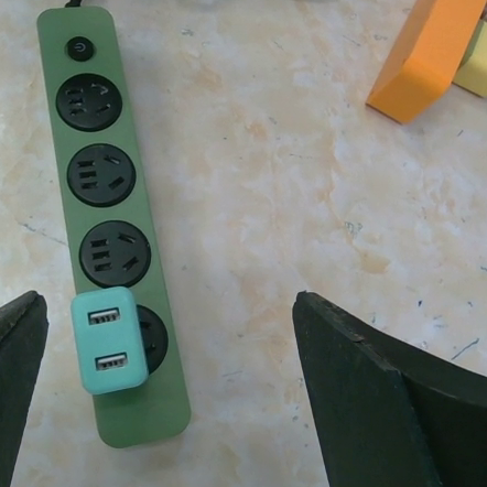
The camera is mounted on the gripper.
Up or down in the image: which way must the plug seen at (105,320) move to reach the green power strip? down
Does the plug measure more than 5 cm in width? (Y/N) N
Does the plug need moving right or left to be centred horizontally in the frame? right
